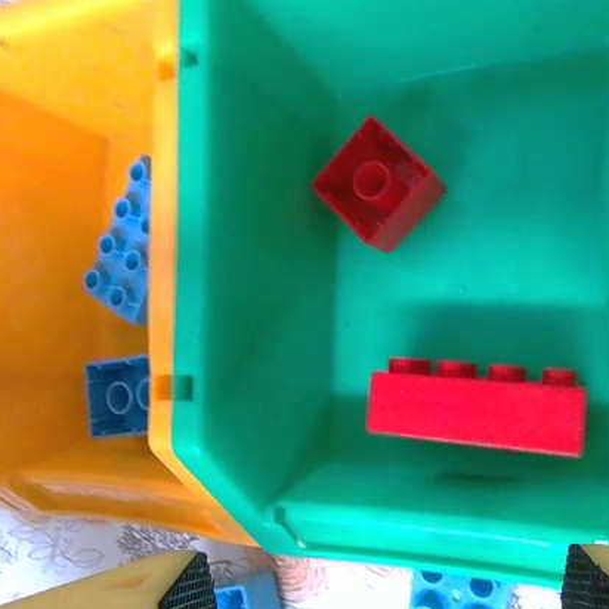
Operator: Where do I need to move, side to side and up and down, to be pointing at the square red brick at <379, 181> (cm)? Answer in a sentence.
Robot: To face the square red brick at <379, 181> head-on, the hand should translate 0.1 centimeters to the left and 4.2 centimeters up.
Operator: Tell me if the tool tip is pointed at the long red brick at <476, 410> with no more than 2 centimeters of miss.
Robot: no
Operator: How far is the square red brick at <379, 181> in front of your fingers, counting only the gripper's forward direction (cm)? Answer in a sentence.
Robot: Along where the gripper points, the separation between its tips and the square red brick at <379, 181> is 13.2 centimeters.
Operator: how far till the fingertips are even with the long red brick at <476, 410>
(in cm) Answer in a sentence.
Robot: Ignoring sideways offset, the long red brick at <476, 410> is ahead of the fingertips along the gripper's axis by 7.5 centimeters.
